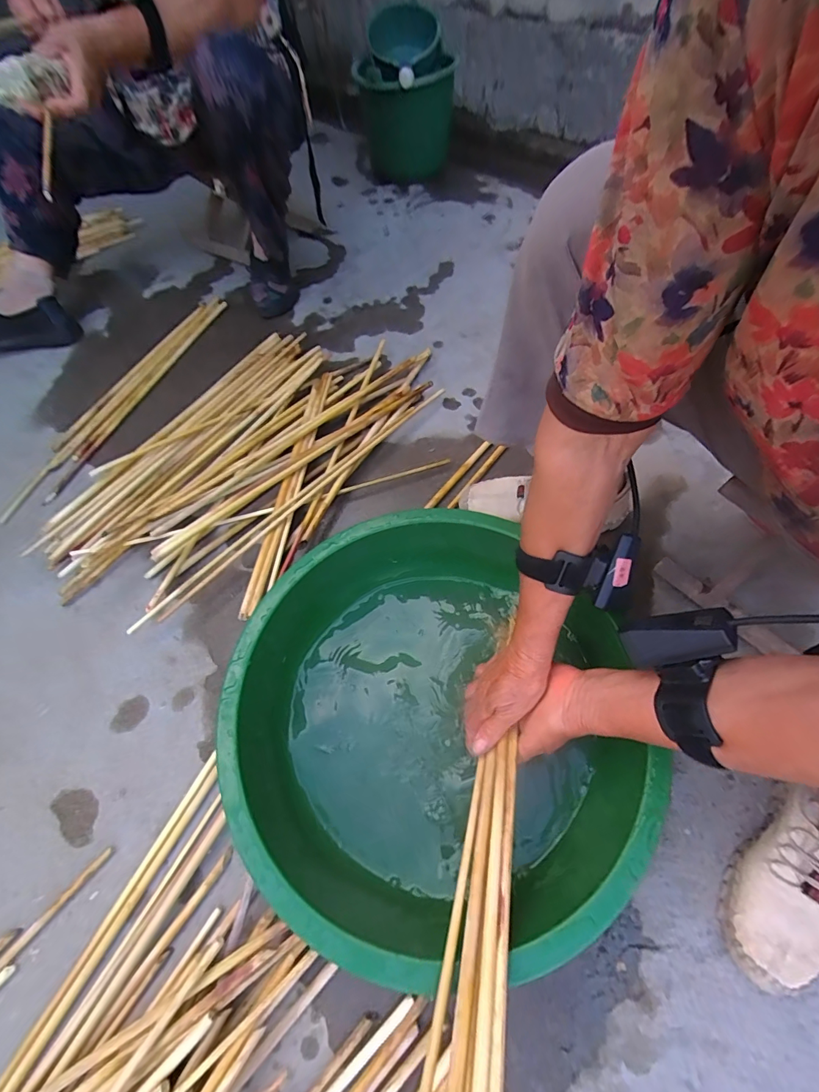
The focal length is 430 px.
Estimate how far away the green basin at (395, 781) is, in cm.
45.8
